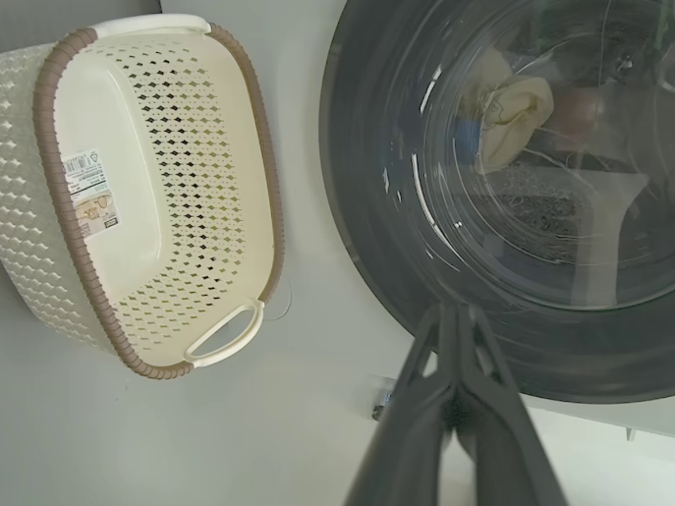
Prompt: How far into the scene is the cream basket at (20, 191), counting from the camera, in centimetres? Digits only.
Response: 34.3

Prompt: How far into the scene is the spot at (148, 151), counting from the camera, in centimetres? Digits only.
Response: 55.2

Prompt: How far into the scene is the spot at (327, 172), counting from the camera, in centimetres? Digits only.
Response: 46.3

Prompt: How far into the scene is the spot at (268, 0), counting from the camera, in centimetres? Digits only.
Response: 45.6

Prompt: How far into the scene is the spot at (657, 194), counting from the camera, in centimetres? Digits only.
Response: 39.1

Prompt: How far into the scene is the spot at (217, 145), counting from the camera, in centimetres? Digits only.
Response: 52.4

